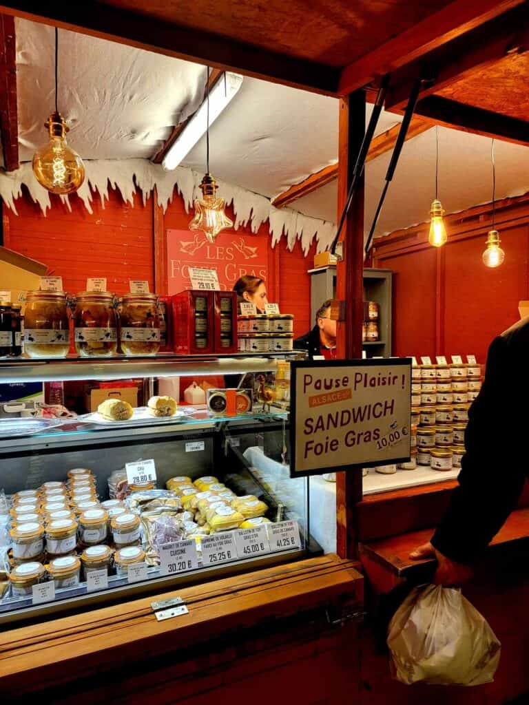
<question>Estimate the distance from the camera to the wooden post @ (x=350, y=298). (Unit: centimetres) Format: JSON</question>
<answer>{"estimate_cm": 154}</answer>
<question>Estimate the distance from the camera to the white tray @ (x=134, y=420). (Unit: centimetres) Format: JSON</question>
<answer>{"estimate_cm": 152}</answer>
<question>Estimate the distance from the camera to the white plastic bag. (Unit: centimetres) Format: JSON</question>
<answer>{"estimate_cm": 140}</answer>
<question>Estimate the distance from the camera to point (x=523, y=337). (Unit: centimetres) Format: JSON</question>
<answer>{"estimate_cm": 123}</answer>
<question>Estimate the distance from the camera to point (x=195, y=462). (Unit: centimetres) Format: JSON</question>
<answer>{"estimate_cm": 195}</answer>
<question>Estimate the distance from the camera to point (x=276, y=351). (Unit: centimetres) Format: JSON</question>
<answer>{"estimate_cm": 159}</answer>
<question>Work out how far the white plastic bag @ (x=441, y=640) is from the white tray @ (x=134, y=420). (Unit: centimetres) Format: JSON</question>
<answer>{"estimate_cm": 96}</answer>
